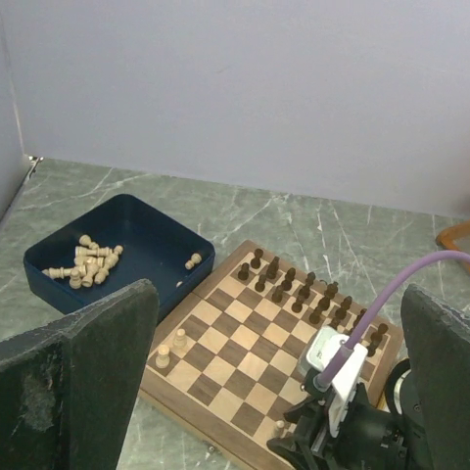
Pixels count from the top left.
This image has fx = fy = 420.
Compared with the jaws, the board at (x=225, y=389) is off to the left.
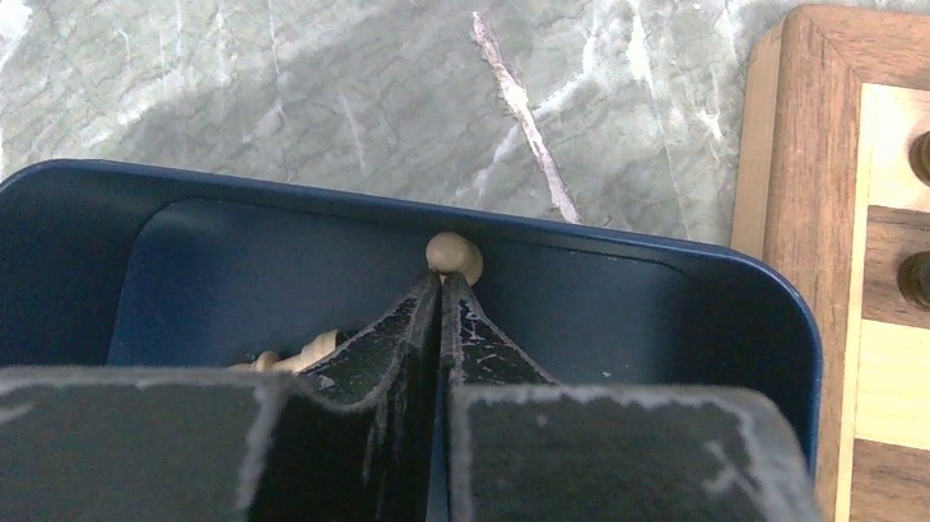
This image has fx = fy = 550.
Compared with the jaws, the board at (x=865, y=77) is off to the right.
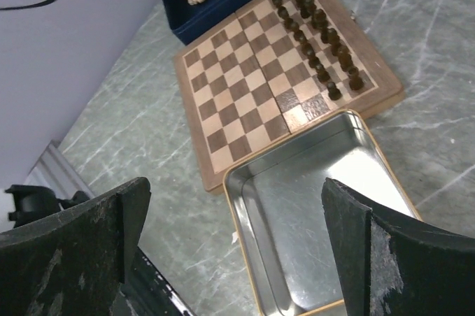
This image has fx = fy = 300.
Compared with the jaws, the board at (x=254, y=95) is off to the right.
